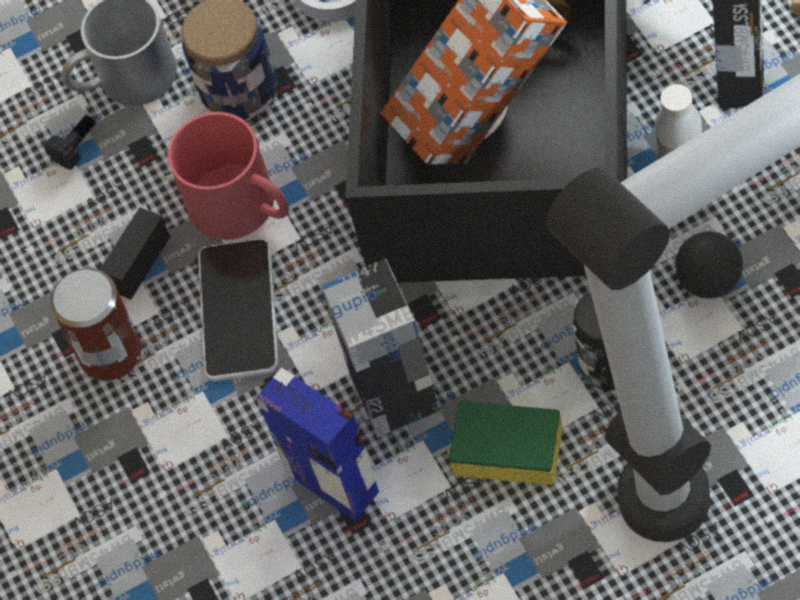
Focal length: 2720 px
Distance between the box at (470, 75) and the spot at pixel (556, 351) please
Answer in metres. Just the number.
0.29
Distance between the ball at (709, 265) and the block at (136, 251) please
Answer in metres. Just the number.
0.58
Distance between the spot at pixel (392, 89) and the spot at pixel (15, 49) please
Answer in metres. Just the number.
0.42
